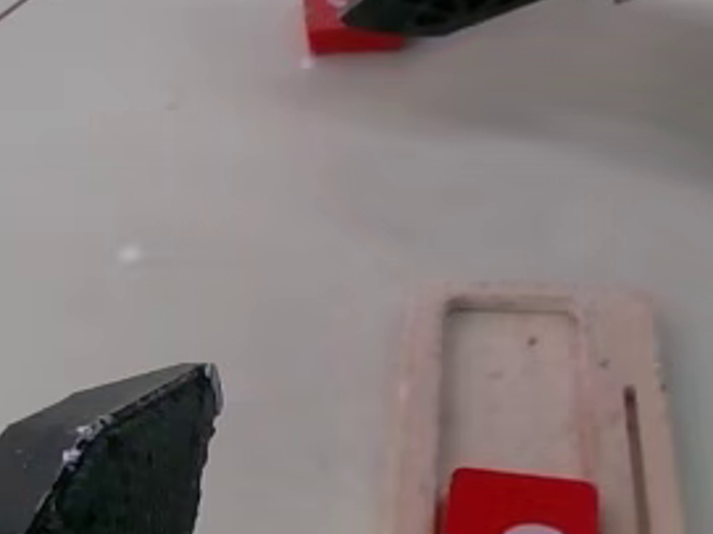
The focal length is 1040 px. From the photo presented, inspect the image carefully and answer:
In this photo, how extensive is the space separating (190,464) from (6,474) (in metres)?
0.02

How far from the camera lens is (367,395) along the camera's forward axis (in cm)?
24.1

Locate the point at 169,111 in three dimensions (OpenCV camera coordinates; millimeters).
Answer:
(-54, -45, 317)

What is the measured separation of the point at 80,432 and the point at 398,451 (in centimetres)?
15.4

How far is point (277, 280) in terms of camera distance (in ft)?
0.88

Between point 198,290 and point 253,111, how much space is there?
7.2 cm

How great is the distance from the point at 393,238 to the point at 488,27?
100mm

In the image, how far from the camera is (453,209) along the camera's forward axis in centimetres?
28.3

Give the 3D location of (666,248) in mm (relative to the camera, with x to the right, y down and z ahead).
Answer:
(82, -5, 270)

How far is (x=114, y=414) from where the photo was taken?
8.4 centimetres

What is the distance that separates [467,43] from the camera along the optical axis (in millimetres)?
335

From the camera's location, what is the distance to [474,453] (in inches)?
9.00

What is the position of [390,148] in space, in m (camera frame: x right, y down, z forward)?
(0.010, -0.034, 0.301)

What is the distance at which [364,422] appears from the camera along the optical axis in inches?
9.29

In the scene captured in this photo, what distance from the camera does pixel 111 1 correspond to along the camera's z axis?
35.8cm

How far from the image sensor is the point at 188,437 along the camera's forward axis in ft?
0.32
